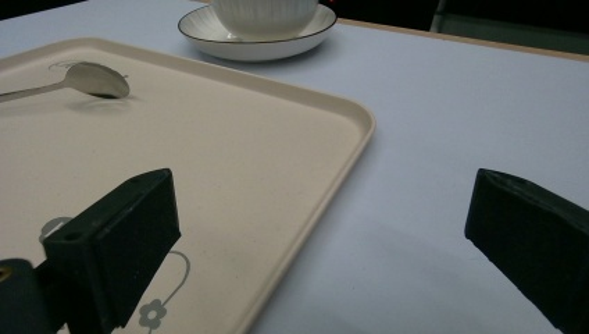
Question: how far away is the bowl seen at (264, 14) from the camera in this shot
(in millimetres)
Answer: Roughly 279 mm.

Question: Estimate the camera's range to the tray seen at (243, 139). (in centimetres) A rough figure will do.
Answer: Estimated at 21 cm.

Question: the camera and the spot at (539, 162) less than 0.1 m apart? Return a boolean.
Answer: false

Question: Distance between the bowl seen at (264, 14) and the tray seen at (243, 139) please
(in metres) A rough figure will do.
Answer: Around 0.14 m.

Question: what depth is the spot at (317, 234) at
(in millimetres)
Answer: It's 156 mm away.

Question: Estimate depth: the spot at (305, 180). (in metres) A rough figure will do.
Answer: Depth: 0.18 m.

